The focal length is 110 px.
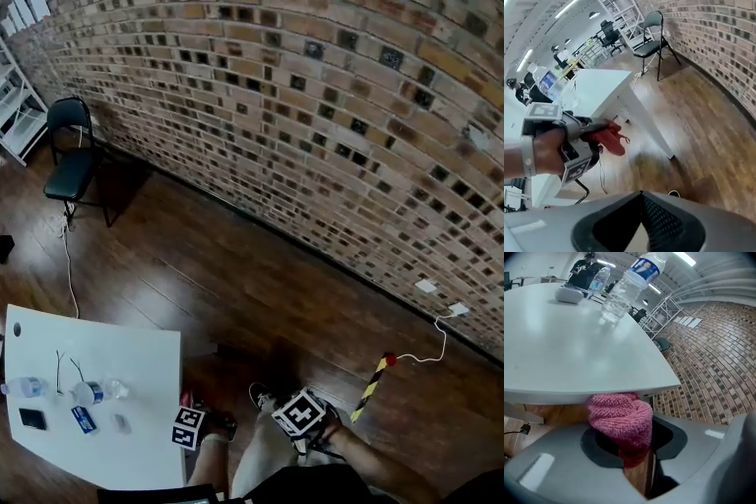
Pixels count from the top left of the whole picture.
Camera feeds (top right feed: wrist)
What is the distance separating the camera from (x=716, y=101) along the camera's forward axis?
0.853 metres

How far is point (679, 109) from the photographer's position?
3.434ft

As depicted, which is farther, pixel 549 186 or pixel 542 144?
pixel 549 186

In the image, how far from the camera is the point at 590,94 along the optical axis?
40.1 centimetres

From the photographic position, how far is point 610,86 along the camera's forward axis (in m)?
0.338

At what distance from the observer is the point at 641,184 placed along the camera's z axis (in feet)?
2.841

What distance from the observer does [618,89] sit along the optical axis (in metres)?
0.321

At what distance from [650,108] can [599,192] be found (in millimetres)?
1117

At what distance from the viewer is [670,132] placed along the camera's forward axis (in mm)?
968

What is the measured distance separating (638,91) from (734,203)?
5.397 ft

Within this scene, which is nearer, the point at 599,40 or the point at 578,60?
the point at 578,60

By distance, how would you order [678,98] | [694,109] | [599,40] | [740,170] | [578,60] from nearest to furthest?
1. [740,170]
2. [694,109]
3. [678,98]
4. [578,60]
5. [599,40]

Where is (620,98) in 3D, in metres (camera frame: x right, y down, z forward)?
(-0.029, -0.088, 0.345)

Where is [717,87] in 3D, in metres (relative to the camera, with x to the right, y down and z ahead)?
(0.894, -0.430, 0.904)

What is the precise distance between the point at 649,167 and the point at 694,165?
39.0 cm

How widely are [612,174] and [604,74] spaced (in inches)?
38.60

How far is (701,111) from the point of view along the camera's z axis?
896 mm

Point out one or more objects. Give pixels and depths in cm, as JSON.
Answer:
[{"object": "white table leg", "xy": [650, 130], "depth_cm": 51.2}, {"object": "cloth", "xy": [609, 135], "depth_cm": 29.5}]
